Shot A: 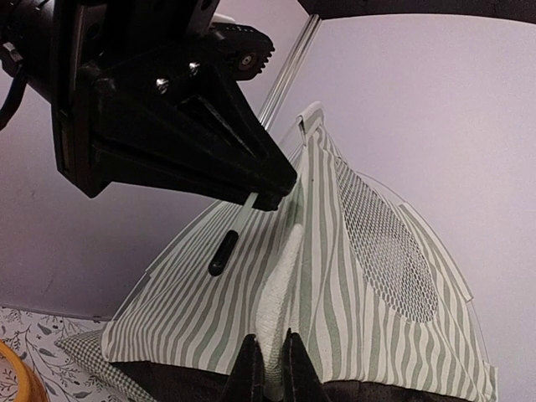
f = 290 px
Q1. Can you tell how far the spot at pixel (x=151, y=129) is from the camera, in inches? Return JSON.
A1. {"estimate_in": 3.3}

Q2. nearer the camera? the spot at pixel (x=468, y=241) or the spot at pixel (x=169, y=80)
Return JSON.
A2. {"estimate": "spot at pixel (x=169, y=80)"}

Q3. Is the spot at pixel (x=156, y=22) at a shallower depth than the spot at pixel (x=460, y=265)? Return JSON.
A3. {"estimate": true}

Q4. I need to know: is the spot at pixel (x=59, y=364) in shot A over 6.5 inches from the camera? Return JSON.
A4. {"estimate": true}

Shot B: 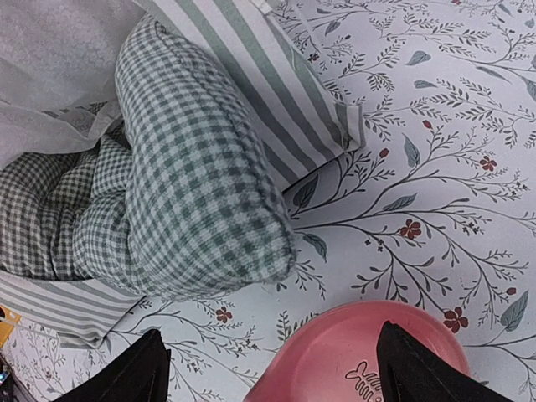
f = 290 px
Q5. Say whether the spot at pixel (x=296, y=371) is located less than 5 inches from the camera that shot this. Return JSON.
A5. {"estimate": false}

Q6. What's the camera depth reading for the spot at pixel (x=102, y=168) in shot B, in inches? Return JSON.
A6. {"estimate_in": 8.1}

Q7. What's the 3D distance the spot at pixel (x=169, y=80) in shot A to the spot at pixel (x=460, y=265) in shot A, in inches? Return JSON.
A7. {"estimate_in": 18.6}

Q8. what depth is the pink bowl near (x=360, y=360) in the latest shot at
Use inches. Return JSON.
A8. {"estimate_in": 6.5}

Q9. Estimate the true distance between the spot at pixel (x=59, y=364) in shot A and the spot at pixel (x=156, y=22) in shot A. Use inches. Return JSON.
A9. {"estimate_in": 18.9}

